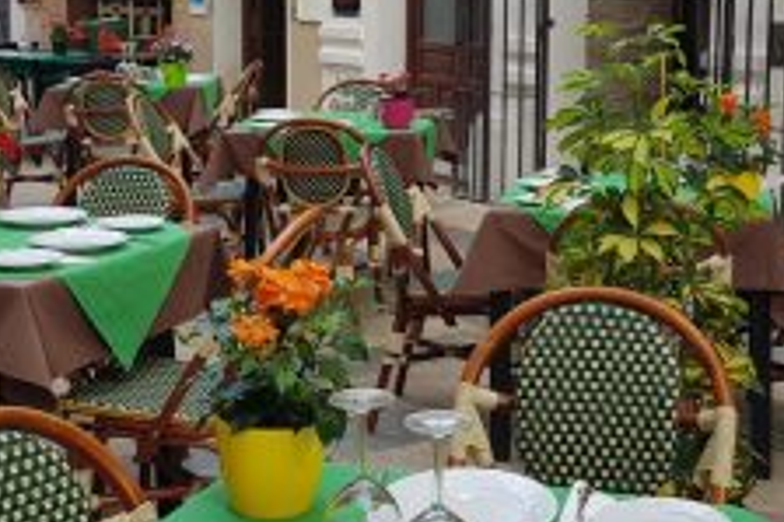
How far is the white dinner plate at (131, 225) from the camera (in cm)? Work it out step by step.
Edges: (99, 224), (166, 220)
Actual span ≈ 19.2 cm
Span in the image = √((166 − 99)² + (224 − 220)²) = 67 px
Focal length ≈ 1450 px
Depth = focal length × actual span ÷ span in the image = 1450 × 19.2 ÷ 67 = 415.5 cm
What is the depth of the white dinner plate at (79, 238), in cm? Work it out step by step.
Edges: (29, 242), (128, 238)
Actual span ≈ 26.0 cm
Span in the image = √((128 − 29)² + (242 − 238)²) = 99 px
Depth = focal length × actual span ÷ span in the image = 1450 × 26.0 ÷ 99 = 380.8 cm
